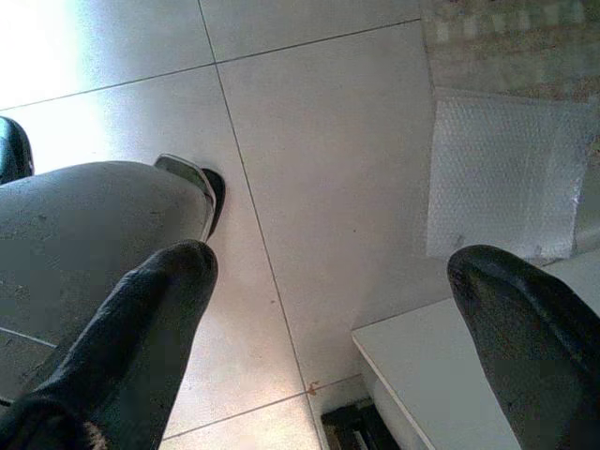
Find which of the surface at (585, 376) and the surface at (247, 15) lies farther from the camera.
The surface at (247, 15) is the farther one.
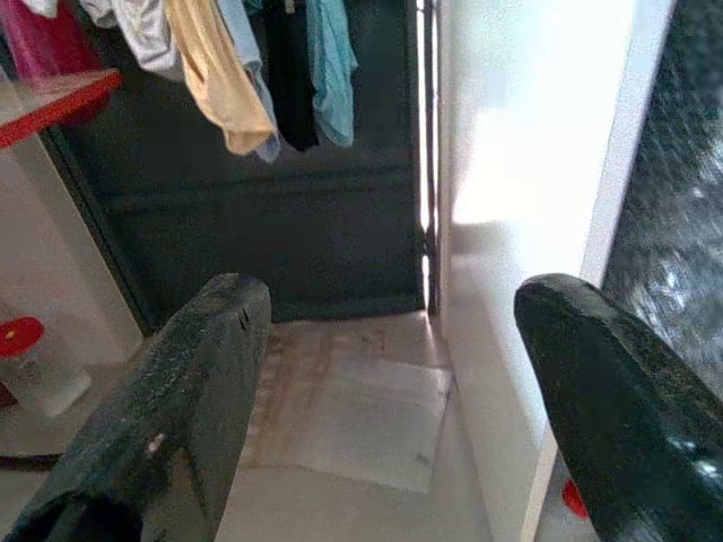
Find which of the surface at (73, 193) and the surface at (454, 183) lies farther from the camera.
The surface at (73, 193) is the farther one.
